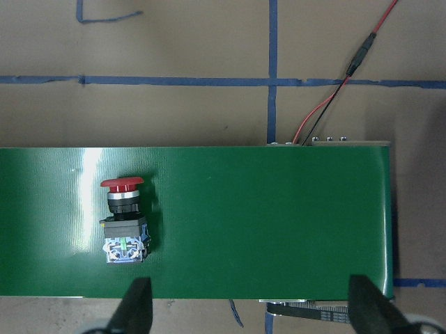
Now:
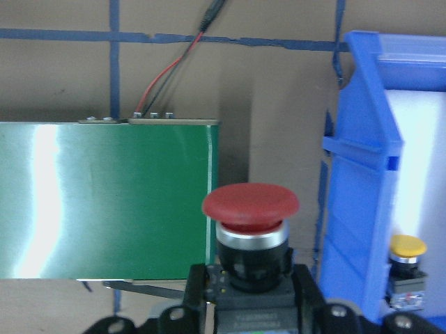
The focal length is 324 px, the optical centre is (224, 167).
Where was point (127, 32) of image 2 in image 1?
[283, 78]
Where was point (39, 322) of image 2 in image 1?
out of view
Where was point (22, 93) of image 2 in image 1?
[190, 131]
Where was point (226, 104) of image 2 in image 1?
[371, 137]
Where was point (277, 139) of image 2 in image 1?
[421, 168]
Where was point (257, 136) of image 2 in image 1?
[401, 166]
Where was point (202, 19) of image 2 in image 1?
[349, 65]
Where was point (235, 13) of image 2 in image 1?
[376, 60]
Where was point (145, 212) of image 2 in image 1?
[324, 230]
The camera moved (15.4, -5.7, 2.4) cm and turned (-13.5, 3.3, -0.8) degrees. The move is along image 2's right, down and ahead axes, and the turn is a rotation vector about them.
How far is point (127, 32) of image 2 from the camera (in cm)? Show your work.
Same point in image 1: (283, 78)
Lens distortion: small
Corrected for the turn = (283, 78) rotated by (13.5, -3.3, 0.8) degrees = (271, -9)
Parallax in x = 271 - 127 = 144 px
Pixels from centre = 271 - 224 = 47 px
Depth = (focal length * move right - pixels from centre * move ahead) / parallax = (324 * 15.4 - 47 * 2.4) / 144 = (4989.6 - 112.8) / 144 = 4876.8 / 144 = 33.9 cm
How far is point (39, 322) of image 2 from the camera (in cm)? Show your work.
Same point in image 1: out of view, so can't triangulate
Estimated depth ~ 40.2 cm
